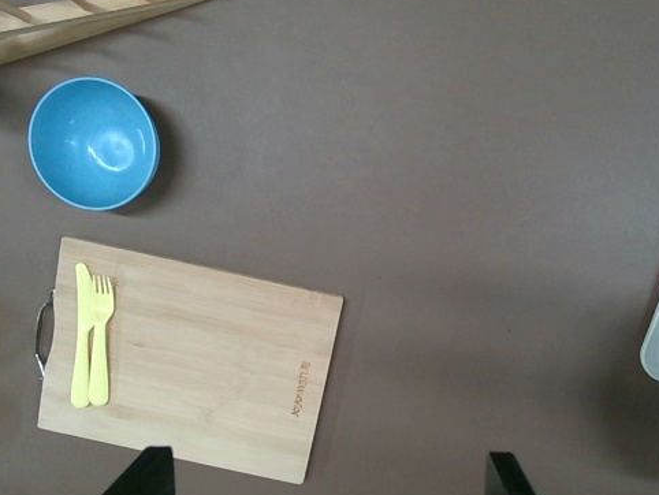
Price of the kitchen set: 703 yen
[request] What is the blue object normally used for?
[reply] It is normally used for holding or serving food.
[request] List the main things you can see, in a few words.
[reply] Blue bowl, wooden board, yellow knife and fork
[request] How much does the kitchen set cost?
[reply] The kitchen set costs 703 yen.
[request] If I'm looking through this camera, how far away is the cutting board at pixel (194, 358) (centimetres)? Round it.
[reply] 63 cm.
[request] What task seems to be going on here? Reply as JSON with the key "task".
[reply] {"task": "handling or arranging kitchen items on a table"}
